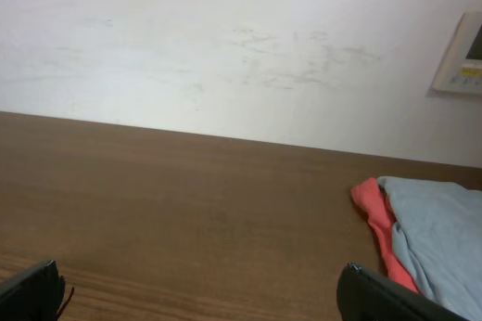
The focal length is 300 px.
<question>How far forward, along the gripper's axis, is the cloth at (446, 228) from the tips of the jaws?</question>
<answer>The gripper's remaining advance to be level with the cloth at (446, 228) is 22.2 cm.</answer>
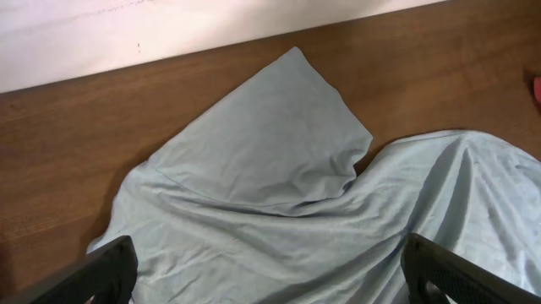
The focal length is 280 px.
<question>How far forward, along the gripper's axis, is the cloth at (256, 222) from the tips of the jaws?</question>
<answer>The gripper's remaining advance to be level with the cloth at (256, 222) is 17.1 cm.</answer>
